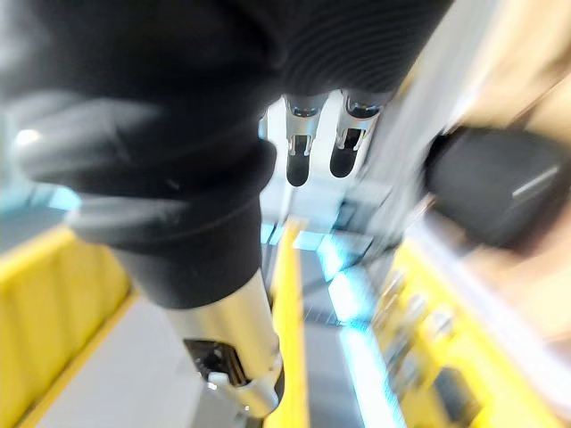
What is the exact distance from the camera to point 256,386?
0.098 m

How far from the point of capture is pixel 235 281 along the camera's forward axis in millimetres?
78

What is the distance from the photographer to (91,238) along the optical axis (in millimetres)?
62

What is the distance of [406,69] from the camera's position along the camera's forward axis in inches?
3.00

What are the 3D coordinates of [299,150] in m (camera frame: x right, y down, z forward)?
(0.013, -0.046, 0.167)

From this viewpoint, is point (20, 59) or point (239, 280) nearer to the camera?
point (20, 59)

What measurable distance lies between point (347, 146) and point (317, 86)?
8.3 centimetres

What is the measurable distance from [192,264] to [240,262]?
1.3 cm

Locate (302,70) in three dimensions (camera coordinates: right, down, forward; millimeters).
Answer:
(6, -40, 72)

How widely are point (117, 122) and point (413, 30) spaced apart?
6.8 centimetres

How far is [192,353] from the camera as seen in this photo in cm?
8.9

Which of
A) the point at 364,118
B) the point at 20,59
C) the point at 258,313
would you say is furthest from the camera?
the point at 364,118

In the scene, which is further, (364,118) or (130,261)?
(364,118)

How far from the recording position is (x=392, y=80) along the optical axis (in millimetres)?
78

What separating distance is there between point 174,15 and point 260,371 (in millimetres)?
104

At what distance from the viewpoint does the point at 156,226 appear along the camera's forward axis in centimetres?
6.0

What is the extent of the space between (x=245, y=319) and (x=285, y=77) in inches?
2.82

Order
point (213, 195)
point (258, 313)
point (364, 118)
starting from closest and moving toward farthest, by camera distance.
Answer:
point (213, 195) < point (258, 313) < point (364, 118)

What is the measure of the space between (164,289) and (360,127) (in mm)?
117

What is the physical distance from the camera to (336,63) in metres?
0.069

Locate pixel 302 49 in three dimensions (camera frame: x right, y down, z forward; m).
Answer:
(0.006, -0.041, 0.063)

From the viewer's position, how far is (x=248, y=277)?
8.1 centimetres

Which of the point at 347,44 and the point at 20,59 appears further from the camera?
the point at 347,44
